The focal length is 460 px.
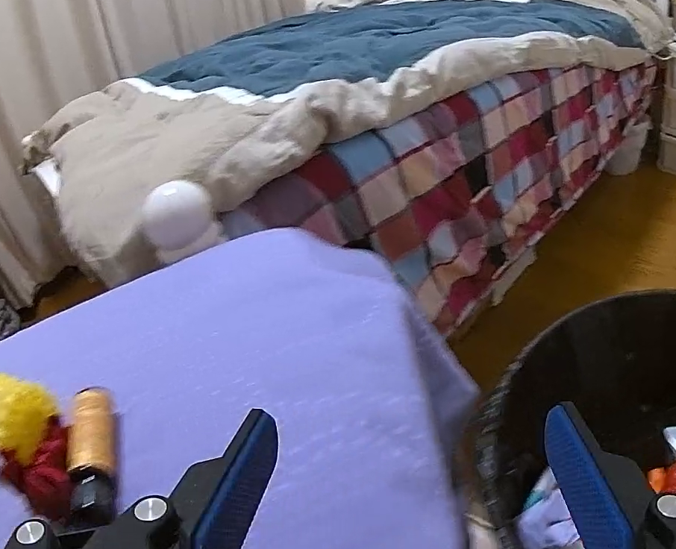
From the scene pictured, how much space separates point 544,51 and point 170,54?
171.4 cm

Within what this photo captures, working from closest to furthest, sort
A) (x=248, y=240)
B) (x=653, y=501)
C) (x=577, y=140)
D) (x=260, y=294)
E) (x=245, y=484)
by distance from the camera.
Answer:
1. (x=653, y=501)
2. (x=245, y=484)
3. (x=260, y=294)
4. (x=248, y=240)
5. (x=577, y=140)

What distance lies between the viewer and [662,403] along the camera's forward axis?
29.5 cm

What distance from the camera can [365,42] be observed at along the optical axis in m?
0.713

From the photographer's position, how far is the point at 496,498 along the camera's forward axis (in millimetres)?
204

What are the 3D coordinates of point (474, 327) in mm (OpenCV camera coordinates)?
(322, 125, 1047)

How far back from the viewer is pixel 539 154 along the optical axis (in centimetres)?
78.2

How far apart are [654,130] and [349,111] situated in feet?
5.216

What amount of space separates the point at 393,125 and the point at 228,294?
0.344 metres

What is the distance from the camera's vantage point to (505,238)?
29.77 inches

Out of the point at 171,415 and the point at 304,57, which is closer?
the point at 171,415

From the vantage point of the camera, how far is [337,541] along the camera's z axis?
141 millimetres

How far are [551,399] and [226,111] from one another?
0.464m

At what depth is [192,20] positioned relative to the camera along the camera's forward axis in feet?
6.020

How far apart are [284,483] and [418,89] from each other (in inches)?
19.86

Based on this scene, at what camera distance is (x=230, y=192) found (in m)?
0.402

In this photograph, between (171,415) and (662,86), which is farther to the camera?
(662,86)

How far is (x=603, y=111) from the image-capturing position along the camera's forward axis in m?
0.979

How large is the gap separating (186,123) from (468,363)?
0.765 metres

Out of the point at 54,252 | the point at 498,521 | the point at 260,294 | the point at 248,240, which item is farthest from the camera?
the point at 54,252

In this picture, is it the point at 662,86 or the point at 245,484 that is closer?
the point at 245,484

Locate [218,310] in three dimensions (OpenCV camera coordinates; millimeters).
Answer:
(-71, 21, 267)

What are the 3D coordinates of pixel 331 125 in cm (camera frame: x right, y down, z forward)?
(-1.0, -15.6, 46.4)
